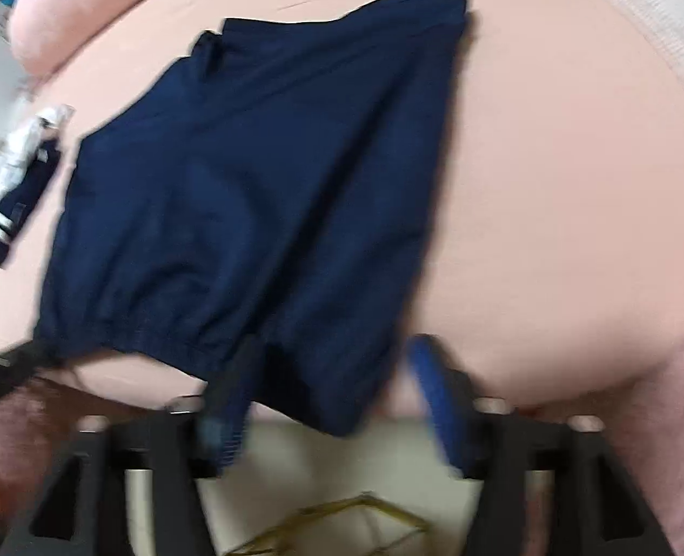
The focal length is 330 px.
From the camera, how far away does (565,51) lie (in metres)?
0.132

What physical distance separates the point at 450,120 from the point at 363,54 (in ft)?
0.212

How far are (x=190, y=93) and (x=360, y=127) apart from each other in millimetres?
141

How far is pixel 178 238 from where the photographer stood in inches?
5.84

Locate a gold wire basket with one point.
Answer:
(337, 541)

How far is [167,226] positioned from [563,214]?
18.6 cm

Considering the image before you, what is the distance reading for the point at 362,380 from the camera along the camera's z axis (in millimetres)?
113

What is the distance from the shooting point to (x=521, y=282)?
0.109 m

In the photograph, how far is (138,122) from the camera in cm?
20.9

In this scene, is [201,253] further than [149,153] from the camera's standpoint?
No

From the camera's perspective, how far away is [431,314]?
116 mm

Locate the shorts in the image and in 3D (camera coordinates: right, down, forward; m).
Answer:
[256,186], at (-0.039, -0.042, 0.145)

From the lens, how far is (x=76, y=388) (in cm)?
15.9

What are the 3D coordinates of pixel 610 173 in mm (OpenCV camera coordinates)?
(122, -46, 107)

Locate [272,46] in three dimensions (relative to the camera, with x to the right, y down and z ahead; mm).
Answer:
(-46, -154, 178)

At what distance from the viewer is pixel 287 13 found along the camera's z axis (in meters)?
0.225

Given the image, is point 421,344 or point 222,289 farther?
point 222,289

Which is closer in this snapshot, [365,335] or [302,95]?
[365,335]

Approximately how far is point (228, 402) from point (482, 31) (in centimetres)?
23.8
